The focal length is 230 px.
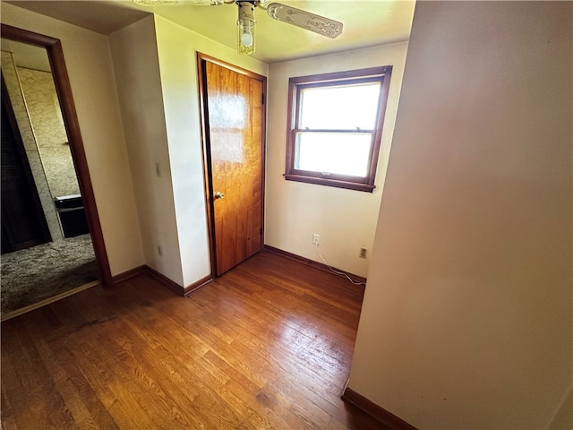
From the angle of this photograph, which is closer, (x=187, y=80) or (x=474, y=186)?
(x=474, y=186)

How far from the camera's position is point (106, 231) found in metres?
2.17

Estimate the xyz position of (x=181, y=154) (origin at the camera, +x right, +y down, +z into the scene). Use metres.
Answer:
(-0.85, -0.49, 1.84)

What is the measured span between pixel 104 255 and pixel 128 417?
151 cm

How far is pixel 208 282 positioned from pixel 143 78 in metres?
1.86

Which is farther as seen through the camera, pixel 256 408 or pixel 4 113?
pixel 4 113

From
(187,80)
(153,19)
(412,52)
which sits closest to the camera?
(412,52)

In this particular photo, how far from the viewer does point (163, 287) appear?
7.44ft

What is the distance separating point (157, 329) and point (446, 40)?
2359mm

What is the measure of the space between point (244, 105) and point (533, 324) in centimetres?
245

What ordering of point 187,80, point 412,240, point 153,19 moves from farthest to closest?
point 187,80, point 153,19, point 412,240

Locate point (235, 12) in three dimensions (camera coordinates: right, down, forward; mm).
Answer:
(-311, -1242, 1393)

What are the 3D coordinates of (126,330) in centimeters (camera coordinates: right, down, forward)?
(-124, 89, 175)

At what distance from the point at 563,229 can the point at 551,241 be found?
47 mm

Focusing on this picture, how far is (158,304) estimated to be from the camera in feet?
6.68

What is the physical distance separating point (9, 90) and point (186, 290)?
3149 mm

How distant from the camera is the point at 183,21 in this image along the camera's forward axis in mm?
1563

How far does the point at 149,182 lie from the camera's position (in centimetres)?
204

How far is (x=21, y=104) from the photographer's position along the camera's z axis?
2730 mm

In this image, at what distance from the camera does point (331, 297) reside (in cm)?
221

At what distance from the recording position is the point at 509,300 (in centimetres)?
82

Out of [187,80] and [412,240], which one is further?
[187,80]

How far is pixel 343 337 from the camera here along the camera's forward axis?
5.81ft
